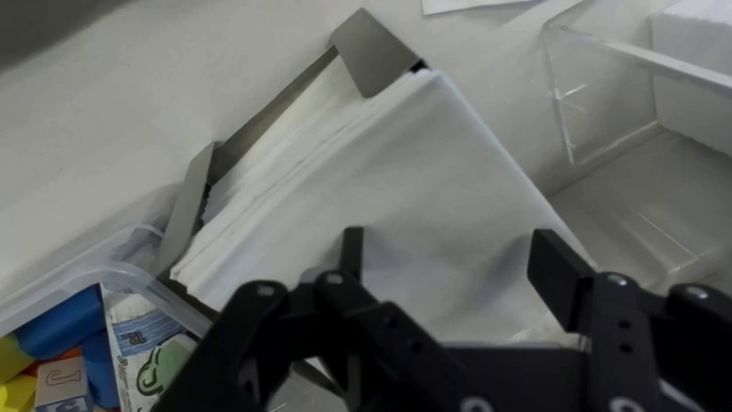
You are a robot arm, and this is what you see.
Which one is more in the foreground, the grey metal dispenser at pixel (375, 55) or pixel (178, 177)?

The grey metal dispenser at pixel (375, 55), by the look of it.

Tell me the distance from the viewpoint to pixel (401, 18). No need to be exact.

Depth: 0.24 metres.

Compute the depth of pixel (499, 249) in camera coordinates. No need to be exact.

Around 0.17 metres.

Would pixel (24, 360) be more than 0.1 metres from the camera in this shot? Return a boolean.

True

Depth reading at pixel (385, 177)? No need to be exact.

0.15 metres or so.

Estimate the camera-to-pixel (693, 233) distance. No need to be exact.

That's 0.26 metres.

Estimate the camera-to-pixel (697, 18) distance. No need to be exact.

I'd estimate 0.24 metres.

